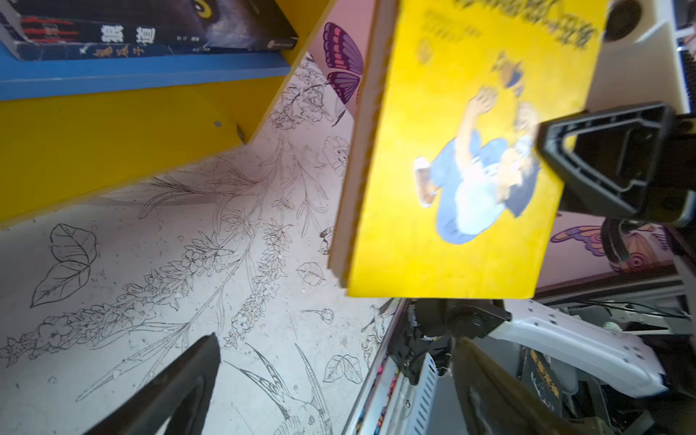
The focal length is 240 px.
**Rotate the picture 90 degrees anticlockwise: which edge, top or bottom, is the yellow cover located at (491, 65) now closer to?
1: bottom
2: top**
2

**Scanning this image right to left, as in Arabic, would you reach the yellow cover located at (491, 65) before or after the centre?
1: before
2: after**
1

